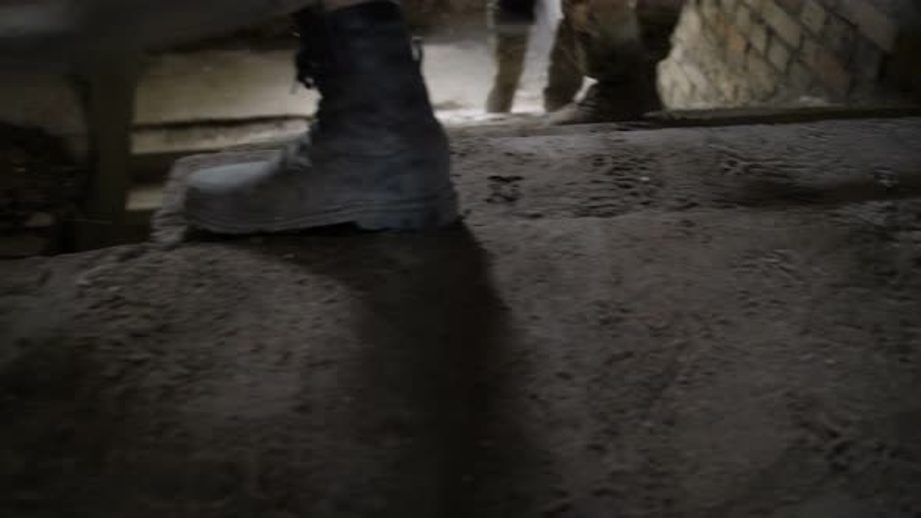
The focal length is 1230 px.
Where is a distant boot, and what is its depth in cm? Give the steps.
Position in the image: (609, 105)
Edge pixels: (550, 116), (657, 95)
Span in the image = √((657 − 550)² + (116 − 95)²) = 109 px
Actual span ≈ 28.0 cm
Distance from the camera = focal length × actual span ÷ span in the image = 1230 × 28.0 ÷ 109 = 316.0 cm
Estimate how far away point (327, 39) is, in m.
1.995
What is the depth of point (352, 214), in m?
2.064
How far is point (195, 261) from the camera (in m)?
2.041
